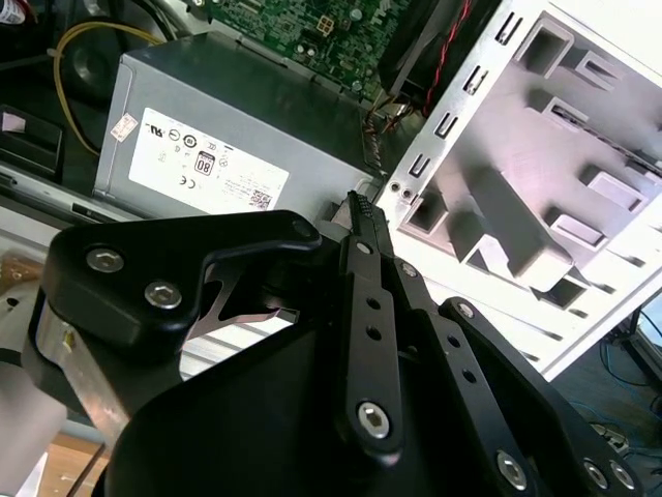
* **pixel (320,321) observed depth:** 0.094 meters
* **depth at pixel (304,100):** 0.272 meters
* **pixel (291,305)-to-pixel (83,223) depth gap:** 0.106 meters
* **distance pixel (482,446) to pixel (304,100):** 0.246 meters
* **deeper of pixel (159,117) and pixel (482,446):** Pixel (159,117)
* **depth to pixel (630,420):** 1.838 meters
